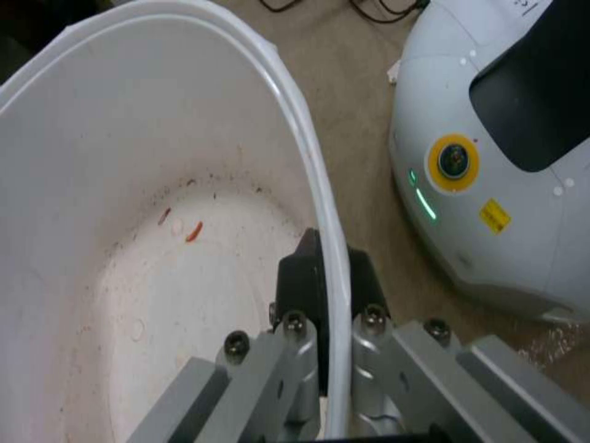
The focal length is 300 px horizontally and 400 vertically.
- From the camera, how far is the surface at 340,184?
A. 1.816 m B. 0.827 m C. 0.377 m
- B. 0.827 m
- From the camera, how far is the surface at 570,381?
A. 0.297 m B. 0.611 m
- B. 0.611 m
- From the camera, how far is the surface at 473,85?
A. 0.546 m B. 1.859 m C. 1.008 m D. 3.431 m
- A. 0.546 m
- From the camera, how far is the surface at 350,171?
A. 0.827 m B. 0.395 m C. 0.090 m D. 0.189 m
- A. 0.827 m
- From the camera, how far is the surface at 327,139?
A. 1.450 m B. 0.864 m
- B. 0.864 m
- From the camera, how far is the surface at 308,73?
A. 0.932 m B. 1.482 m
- A. 0.932 m
